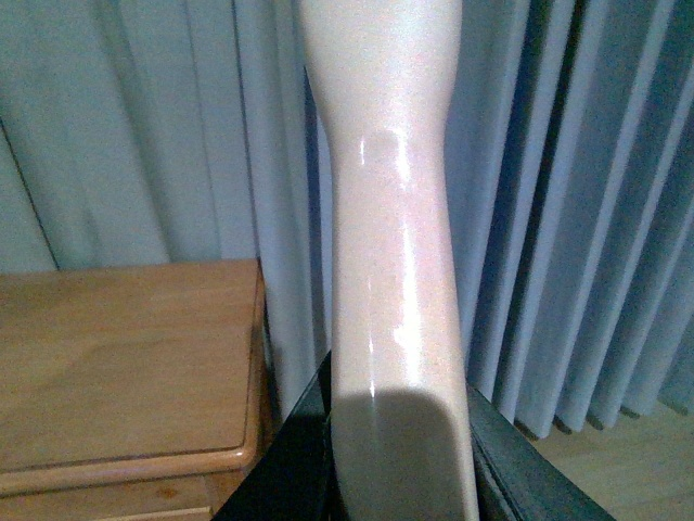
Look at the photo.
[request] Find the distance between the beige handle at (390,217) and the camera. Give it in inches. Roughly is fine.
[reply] approximately 3 inches
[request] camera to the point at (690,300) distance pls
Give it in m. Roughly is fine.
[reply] approximately 0.98 metres
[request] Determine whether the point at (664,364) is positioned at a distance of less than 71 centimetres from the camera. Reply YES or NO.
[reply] NO
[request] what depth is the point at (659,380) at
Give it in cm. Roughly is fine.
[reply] approximately 112 centimetres
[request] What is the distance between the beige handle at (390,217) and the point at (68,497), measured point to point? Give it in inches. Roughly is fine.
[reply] approximately 20 inches
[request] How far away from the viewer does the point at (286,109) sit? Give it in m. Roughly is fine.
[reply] approximately 0.66 metres
